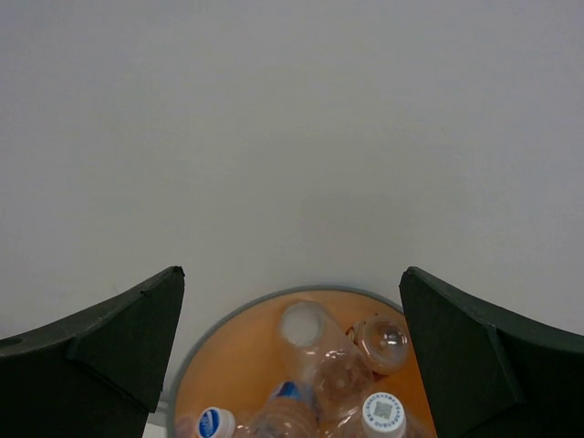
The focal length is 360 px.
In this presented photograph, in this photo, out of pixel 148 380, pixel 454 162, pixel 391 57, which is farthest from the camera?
pixel 454 162

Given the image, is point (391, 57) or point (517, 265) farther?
point (517, 265)

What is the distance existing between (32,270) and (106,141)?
33.0 cm

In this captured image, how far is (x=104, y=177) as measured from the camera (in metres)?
0.459

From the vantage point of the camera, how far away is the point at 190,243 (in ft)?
1.519

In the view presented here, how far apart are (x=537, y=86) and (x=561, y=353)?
0.294 metres

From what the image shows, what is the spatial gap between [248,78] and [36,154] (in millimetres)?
335

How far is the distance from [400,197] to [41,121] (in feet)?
1.470

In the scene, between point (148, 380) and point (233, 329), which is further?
point (233, 329)

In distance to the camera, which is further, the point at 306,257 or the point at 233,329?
the point at 306,257

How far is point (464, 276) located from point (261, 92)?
0.276 meters

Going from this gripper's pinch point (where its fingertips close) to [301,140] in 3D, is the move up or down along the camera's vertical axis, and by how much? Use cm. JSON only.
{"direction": "up", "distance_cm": 10.4}

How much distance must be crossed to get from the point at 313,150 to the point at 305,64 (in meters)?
0.080

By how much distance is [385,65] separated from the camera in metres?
0.306

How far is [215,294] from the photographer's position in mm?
487

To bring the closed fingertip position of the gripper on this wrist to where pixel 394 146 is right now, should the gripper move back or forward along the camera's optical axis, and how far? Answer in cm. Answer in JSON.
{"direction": "forward", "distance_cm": 18.5}

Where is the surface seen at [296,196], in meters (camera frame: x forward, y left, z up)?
(0.388, 0.003, 0.029)

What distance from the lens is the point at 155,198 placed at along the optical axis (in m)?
0.449

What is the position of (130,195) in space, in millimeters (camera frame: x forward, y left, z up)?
(460, 216, 36)

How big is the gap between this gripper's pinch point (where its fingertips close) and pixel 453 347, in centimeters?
6.9

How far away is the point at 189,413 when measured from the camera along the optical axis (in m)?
0.310

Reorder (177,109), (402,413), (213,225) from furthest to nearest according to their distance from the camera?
(213,225), (177,109), (402,413)

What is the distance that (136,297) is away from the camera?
0.358 feet

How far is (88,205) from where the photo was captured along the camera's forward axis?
49.3 cm

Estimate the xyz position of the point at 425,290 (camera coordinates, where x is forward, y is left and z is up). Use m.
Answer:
(0.121, -0.043, -0.023)

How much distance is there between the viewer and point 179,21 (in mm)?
340

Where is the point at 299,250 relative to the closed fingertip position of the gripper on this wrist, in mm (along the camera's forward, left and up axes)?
(267, -4, -10)
